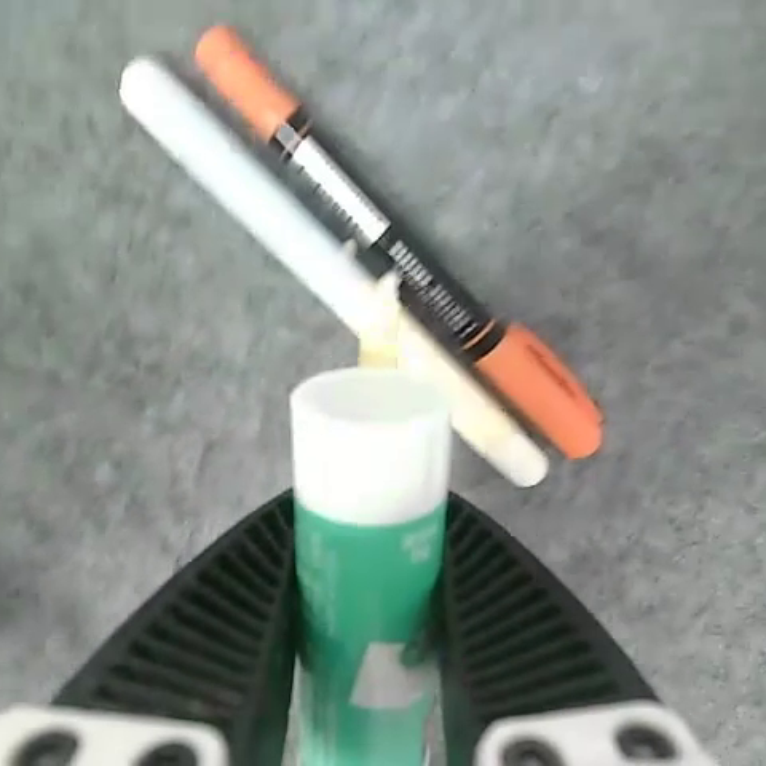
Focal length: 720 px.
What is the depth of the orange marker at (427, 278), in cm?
17.5
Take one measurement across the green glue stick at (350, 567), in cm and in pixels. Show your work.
Actual size ≈ 2.0 cm
Edges: (297, 567), (439, 567)
Apparent size = 439 - 297 = 142 px
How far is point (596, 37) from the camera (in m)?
0.175
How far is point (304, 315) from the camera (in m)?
0.182
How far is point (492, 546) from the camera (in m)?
0.112
